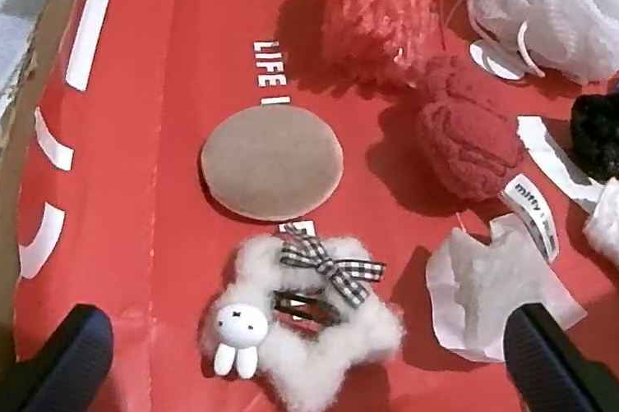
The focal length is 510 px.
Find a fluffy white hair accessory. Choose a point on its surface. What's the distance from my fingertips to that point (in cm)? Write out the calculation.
Where the fingertips would meet: pixel (306, 299), depth ≈ 13.1 cm
Fluffy white hair accessory: pixel (303, 367), depth ≈ 14.1 cm
Ahead = object depth − fingertip depth = 14.1 − 13.1 = 1.0 cm
Right of the fingertips ≈ -0.1 cm
Down from the fingertips ≈ 2.4 cm
Total distance = √(ahead² + right² + down²) = √(1.0² + (-0.1)² + 2.4²) = 2.6 cm
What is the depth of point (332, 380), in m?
0.141
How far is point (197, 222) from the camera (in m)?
0.179
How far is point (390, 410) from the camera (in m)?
0.140
